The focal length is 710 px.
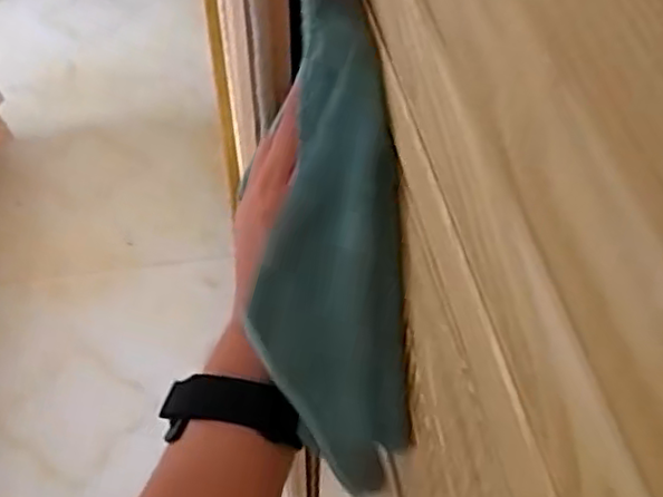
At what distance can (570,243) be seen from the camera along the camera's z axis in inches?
5.97

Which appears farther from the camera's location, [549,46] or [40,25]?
[40,25]

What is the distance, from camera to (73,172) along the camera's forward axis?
1.908 meters

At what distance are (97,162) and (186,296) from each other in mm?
457

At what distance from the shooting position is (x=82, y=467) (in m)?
1.535

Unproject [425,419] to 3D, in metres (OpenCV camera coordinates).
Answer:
(0.041, 0.075, 0.305)

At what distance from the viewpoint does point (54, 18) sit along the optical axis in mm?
2337

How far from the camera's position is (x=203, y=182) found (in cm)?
196.2

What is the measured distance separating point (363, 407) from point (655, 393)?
0.749ft

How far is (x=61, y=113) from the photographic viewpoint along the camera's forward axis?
78.79 inches

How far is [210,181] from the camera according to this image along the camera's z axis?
196.4 cm

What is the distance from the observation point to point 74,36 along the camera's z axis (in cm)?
234.1

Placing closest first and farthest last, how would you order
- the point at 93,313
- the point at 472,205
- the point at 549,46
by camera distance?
the point at 549,46 < the point at 472,205 < the point at 93,313

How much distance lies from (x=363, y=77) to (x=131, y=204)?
1.689 meters

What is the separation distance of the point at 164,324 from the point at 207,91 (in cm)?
72.5

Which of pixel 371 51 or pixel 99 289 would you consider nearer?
pixel 371 51

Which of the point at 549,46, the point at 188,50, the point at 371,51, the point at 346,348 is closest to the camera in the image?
the point at 549,46

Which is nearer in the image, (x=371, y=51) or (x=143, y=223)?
(x=371, y=51)

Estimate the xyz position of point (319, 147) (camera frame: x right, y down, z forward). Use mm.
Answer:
(-5, -42, 301)

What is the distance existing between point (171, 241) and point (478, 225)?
172.1 centimetres

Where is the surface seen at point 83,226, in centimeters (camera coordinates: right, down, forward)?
(-63.4, -5.4, 183.6)

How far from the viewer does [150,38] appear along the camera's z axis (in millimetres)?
2255

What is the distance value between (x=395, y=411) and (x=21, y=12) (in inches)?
95.34
